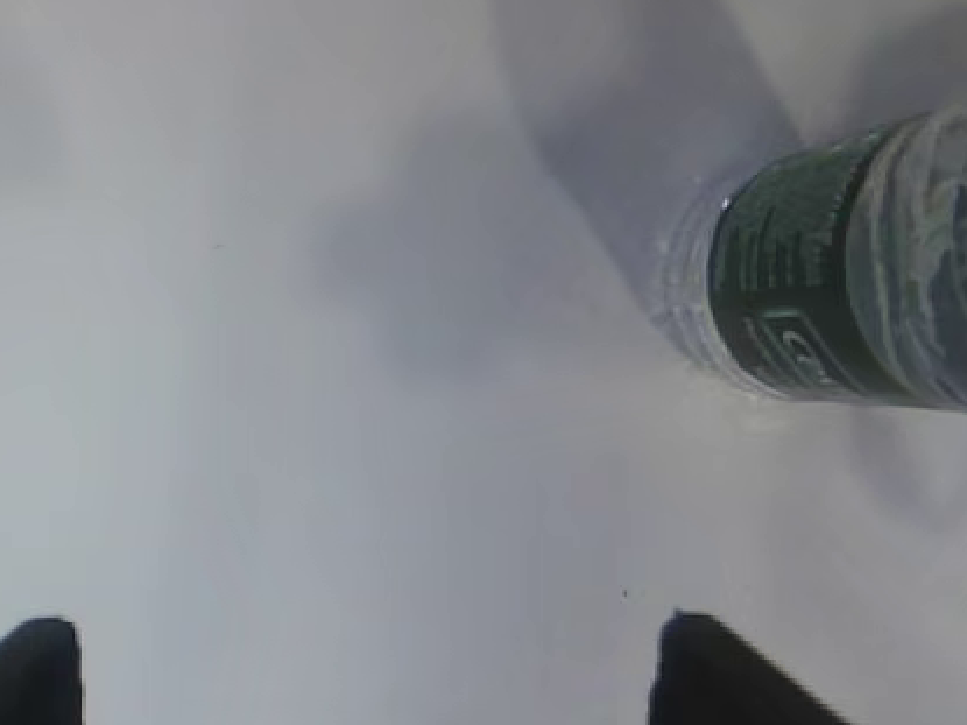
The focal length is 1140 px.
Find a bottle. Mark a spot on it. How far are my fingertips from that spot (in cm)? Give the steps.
Where the fingertips would meet: at (368, 699), depth ≈ 12.0 cm
Bottle: at (902, 262), depth ≈ 19.3 cm
Forward = object depth - fingertip depth = 19.3 - 12.0 = 7.3 cm
Right of the fingertips ≈ 9.0 cm
Down from the fingertips ≈ -5.4 cm
Total distance = sqrt(forward^2 + right^2 + down^2) = sqrt(7.3^2 + 9.0^2 + (-5.4)^2) = 12.8 cm
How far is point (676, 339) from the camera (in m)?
0.28
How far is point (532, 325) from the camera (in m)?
0.28
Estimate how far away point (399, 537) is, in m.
0.28
